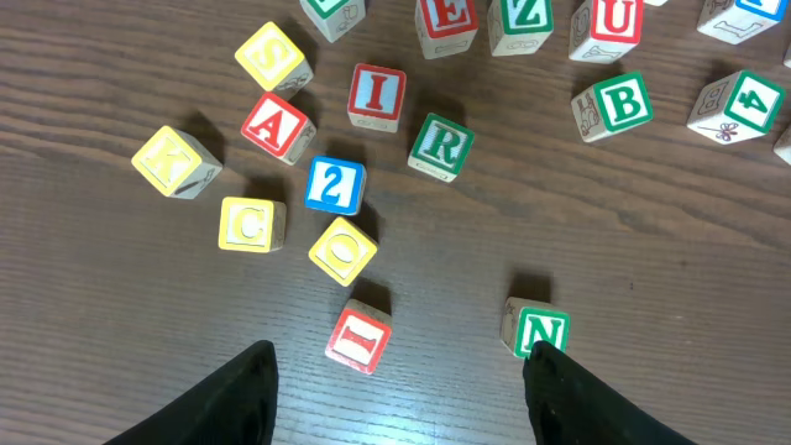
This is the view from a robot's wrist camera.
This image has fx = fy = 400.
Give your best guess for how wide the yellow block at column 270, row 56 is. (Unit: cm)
Just about 3 cm.
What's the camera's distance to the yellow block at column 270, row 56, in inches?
Maybe 9 in.
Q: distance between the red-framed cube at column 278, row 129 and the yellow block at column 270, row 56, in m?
0.04 m or so.
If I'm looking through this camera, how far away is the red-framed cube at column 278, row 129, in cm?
I'd estimate 23 cm.
